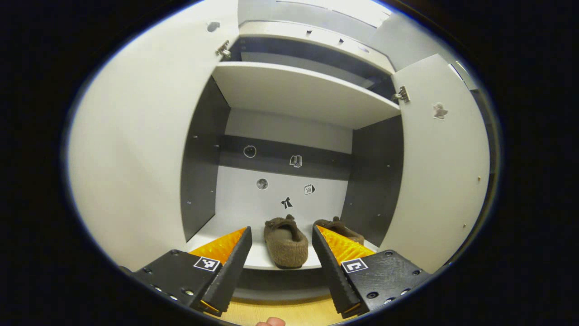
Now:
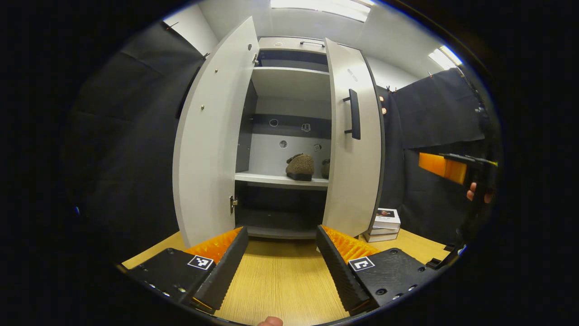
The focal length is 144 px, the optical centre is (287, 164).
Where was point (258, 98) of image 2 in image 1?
[231, 110]
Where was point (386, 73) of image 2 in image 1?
hidden
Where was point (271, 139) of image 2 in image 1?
[245, 175]
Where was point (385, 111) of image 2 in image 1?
hidden
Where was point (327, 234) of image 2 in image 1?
on the gripper
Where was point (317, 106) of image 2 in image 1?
[316, 128]
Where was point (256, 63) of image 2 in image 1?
[225, 55]
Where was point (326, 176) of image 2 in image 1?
hidden
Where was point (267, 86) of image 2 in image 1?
[245, 93]
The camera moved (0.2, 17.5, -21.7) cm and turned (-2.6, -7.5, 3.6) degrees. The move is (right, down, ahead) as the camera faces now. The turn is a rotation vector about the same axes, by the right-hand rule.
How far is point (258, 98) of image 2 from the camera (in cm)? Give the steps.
Match in image 1: (231, 110)
Lens distortion: too large to triangulate
Depth ≈ 68.9 cm
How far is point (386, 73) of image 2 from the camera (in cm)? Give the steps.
Match in image 1: hidden, so can't triangulate
Depth ≈ 107.6 cm
